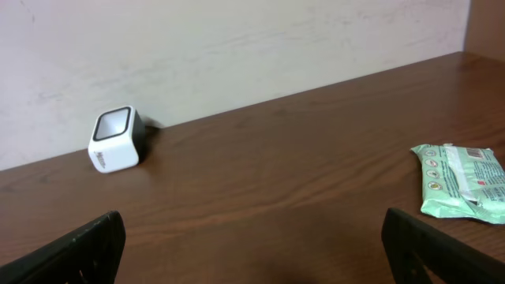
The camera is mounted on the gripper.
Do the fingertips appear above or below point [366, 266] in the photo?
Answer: above
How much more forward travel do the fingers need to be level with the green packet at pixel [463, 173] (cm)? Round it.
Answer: 16 cm
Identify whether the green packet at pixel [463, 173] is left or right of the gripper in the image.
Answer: right
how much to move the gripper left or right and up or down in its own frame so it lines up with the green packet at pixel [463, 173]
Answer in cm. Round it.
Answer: 23 cm to the right; 7 cm down
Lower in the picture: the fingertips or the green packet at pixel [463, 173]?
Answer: the fingertips
